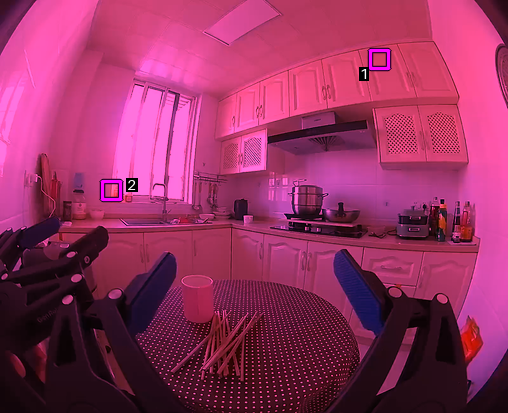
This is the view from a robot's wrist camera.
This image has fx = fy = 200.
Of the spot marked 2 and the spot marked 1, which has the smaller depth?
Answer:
the spot marked 1
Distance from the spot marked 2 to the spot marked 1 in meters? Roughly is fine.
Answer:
~2.6 m
